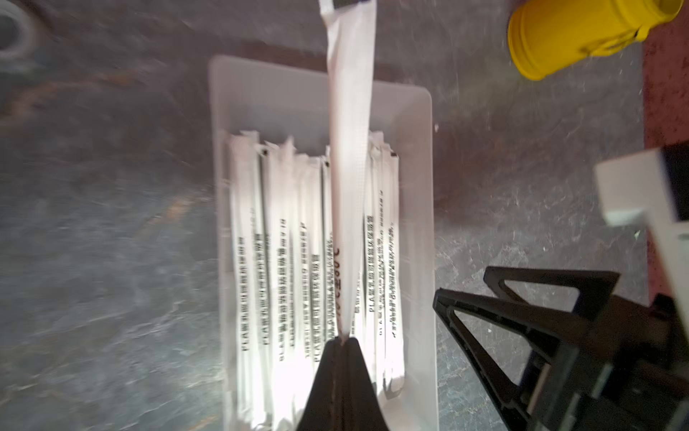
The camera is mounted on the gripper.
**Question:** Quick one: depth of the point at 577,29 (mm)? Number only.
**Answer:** 262

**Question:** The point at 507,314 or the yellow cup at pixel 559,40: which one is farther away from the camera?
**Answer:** yellow cup at pixel 559,40

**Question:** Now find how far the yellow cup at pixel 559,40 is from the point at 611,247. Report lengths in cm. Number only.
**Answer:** 32.9

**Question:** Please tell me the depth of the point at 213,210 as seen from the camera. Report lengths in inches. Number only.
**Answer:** 8.2

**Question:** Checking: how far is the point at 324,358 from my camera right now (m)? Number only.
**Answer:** 0.081

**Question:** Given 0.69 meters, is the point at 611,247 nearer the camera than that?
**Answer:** yes

